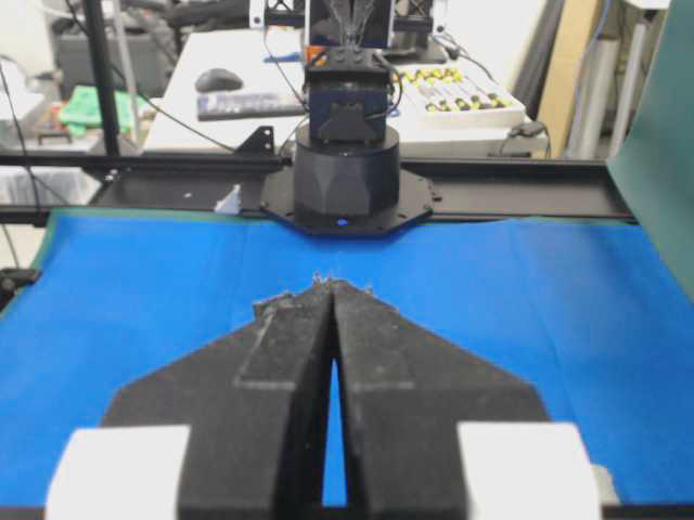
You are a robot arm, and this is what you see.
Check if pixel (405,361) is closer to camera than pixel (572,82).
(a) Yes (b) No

(a)

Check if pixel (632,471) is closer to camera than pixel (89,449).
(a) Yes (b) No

(b)

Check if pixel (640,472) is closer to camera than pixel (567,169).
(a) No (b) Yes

(b)

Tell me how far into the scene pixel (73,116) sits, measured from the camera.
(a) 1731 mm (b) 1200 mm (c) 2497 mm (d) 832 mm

(c)

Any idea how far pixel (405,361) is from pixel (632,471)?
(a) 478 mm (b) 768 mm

(a)

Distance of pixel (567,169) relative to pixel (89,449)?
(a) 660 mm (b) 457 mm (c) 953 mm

(c)

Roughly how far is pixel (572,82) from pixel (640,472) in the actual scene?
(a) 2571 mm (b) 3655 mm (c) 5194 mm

(a)

